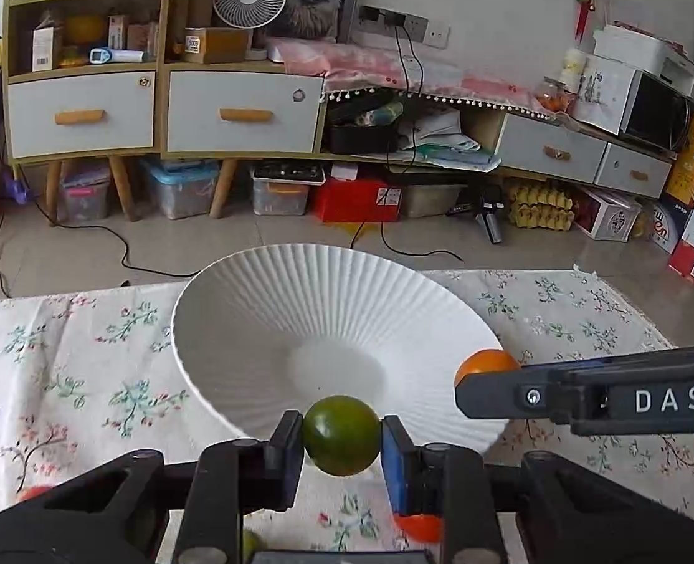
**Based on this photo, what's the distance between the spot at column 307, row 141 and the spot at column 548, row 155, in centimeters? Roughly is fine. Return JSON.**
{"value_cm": 76}

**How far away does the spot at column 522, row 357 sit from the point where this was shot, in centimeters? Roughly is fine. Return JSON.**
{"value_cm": 35}

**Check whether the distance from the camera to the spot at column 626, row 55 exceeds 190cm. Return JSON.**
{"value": false}

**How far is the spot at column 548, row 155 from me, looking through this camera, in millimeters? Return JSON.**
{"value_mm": 1322}

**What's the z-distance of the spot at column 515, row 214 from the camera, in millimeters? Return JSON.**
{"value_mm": 1442}

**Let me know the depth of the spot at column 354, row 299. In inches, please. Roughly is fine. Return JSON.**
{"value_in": 13}

